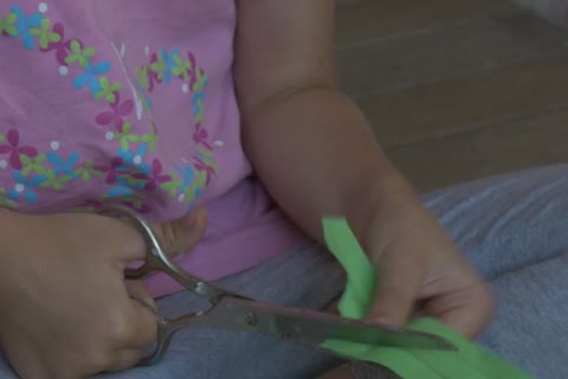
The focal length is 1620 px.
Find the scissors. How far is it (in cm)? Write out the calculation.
Location: (257, 310)
Opposite edges: (126, 275), (452, 349)
Apparent size = √((452 - 126)² + (349 - 275)²) = 334 px
Real size ≈ 15.5 cm
Depth = focal length × real size / apparent size = 1620 × 15.5 / 334 = 75.2 cm
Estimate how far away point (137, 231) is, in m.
0.802
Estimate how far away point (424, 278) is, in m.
0.816
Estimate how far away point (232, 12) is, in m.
0.938
